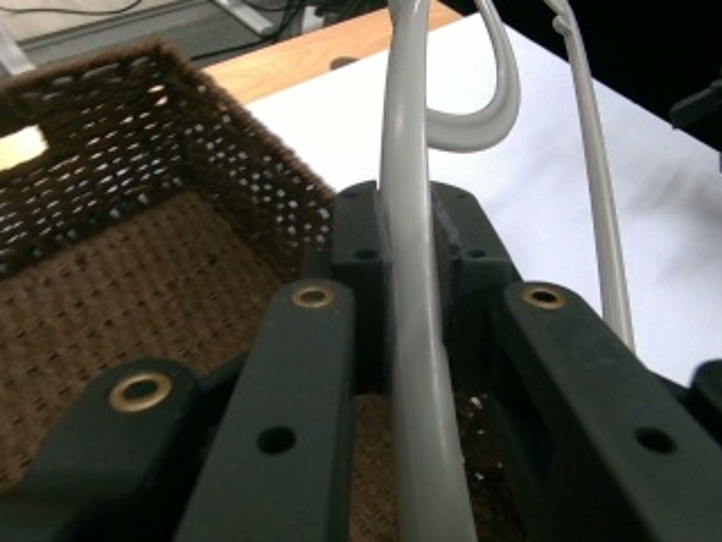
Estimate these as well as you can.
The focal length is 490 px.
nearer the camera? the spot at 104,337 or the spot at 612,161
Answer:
the spot at 104,337
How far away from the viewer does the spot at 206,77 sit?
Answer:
about 29.7 cm
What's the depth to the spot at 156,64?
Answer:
about 32.1 cm
